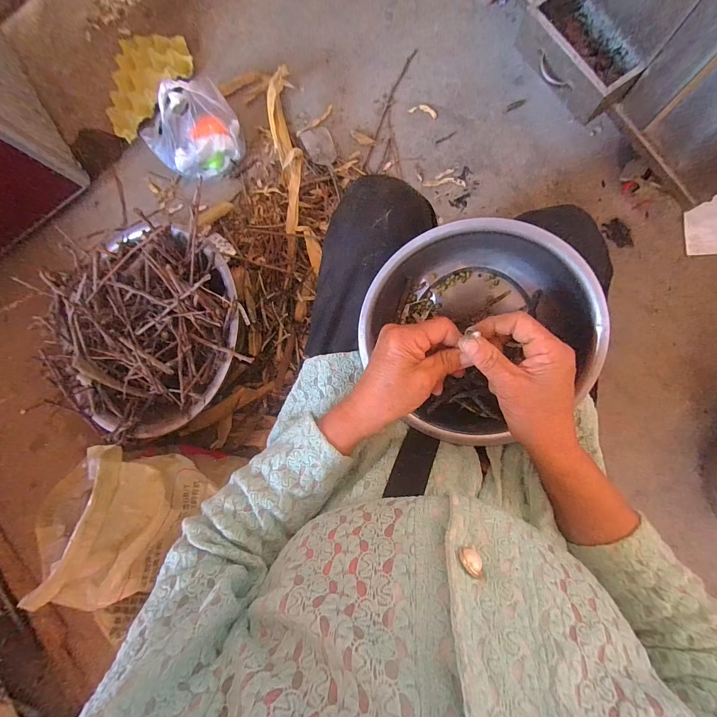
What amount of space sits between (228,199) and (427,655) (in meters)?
0.883

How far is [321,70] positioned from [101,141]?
20.46 inches

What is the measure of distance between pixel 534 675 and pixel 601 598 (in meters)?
0.090

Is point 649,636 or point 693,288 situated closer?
point 649,636

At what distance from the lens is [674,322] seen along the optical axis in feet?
2.276

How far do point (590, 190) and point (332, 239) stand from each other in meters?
0.672

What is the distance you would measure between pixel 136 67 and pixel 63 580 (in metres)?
0.998

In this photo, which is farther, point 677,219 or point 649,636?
point 677,219

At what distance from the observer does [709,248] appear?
68.6 centimetres

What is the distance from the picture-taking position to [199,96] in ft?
2.217

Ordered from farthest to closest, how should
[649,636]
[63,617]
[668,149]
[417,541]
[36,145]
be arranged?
[63,617] > [36,145] > [668,149] > [649,636] > [417,541]

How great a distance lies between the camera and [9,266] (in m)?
0.790

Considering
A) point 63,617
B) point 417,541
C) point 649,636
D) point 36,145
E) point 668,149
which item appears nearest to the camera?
point 417,541

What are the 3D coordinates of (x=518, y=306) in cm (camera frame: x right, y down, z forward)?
(15.6, -5.1, 33.8)

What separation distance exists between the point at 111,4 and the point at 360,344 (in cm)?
111.8

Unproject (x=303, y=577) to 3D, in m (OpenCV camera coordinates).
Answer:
(-0.034, 0.137, 0.217)

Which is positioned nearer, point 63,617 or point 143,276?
point 143,276

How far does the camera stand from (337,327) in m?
0.351

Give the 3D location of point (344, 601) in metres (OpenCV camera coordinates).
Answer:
(-0.008, 0.140, 0.200)

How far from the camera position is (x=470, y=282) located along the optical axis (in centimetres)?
34.5

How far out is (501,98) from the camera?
0.749 m

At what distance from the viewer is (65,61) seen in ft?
2.663

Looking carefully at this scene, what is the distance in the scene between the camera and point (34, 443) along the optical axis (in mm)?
785
